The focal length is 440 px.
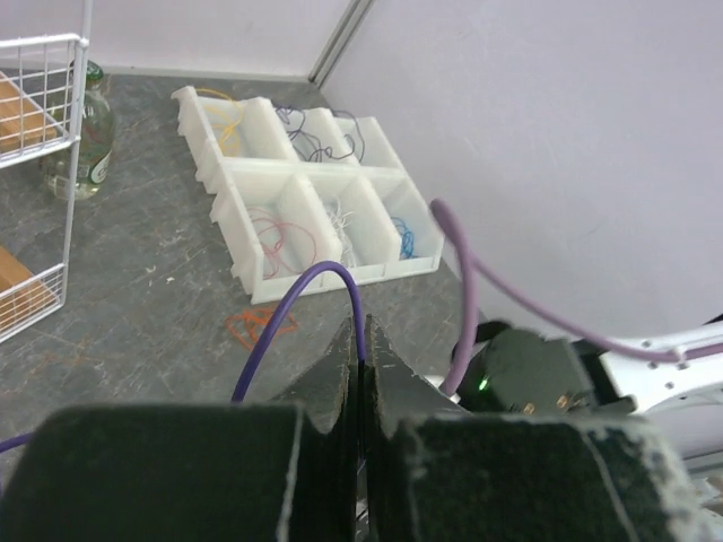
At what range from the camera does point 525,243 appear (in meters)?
0.800

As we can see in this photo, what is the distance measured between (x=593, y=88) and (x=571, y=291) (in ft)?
1.084

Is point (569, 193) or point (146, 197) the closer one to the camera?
point (146, 197)

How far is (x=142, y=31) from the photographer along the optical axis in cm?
66.5

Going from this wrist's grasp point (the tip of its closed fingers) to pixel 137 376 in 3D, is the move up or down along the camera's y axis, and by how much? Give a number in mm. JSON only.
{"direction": "down", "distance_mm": 88}

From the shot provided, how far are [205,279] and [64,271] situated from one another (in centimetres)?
17.0

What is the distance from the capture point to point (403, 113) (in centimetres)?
89.0

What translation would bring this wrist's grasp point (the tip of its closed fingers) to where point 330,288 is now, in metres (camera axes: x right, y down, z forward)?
(-0.051, 0.004, 0.478)

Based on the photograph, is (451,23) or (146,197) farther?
(451,23)

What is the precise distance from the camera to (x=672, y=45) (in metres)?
0.595

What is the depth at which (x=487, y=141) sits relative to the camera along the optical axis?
2.612 ft

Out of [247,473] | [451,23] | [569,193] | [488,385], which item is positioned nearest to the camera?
[247,473]

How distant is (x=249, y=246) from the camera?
53.3 centimetres

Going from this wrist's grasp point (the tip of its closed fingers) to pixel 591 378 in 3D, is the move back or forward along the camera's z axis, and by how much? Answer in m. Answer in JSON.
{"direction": "forward", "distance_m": 0.181}

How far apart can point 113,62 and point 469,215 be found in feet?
2.141

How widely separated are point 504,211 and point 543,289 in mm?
159

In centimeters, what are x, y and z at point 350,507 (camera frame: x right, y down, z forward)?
(-0.3, 3.7, 6.9)

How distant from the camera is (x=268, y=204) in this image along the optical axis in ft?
2.212

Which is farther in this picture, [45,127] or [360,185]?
[360,185]

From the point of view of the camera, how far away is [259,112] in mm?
683

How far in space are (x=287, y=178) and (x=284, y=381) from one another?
288 millimetres

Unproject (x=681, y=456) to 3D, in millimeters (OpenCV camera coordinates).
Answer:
(522, 308, 730)

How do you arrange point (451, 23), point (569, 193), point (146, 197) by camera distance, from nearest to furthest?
point (146, 197) → point (569, 193) → point (451, 23)

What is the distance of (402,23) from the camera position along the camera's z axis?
2.755 feet

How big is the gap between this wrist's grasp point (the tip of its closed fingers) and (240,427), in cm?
11.7

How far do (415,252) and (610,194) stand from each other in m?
0.328

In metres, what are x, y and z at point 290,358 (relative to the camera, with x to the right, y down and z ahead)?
(-0.099, 0.110, 0.563)
